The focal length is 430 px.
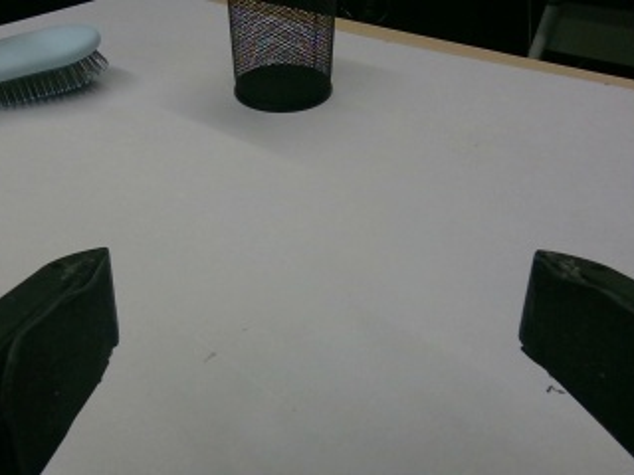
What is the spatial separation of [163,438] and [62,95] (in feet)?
1.07

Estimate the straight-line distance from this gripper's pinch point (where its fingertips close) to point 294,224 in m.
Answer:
0.13

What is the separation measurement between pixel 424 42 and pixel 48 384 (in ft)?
1.78

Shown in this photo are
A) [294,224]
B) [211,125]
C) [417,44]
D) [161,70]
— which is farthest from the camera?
[417,44]

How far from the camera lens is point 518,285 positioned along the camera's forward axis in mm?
217

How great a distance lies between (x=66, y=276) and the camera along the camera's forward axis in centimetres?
6.7

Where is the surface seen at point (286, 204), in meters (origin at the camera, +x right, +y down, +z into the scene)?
(-0.019, -0.020, 0.257)

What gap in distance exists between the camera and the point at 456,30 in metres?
1.71

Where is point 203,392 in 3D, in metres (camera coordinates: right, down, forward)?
(-0.046, 0.063, 0.169)

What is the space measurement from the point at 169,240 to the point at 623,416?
0.677 ft

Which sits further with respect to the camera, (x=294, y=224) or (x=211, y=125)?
(x=211, y=125)

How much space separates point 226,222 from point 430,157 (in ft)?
0.48

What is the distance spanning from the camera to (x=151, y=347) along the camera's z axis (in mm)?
183

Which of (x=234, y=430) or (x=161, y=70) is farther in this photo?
(x=161, y=70)

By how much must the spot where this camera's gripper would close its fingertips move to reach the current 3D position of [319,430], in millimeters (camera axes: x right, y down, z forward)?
(2, 66, 48)

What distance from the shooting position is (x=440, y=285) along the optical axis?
0.707ft

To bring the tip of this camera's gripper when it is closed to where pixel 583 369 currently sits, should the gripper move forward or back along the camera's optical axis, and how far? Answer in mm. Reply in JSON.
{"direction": "back", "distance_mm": 32}

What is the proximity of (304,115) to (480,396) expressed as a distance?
0.24 m

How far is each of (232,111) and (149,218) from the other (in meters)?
0.13

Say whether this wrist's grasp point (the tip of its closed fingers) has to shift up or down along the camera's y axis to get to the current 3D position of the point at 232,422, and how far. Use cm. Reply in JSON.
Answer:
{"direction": "down", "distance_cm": 6.4}

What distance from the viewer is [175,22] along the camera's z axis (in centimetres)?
49.6

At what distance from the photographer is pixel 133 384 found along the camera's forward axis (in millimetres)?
170

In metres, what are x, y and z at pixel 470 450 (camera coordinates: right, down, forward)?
(0.055, 0.077, 0.159)

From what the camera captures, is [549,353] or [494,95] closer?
[549,353]

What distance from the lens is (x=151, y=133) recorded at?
313 mm

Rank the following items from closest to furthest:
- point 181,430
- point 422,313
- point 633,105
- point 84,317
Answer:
point 84,317 → point 181,430 → point 422,313 → point 633,105

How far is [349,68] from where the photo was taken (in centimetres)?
40.5
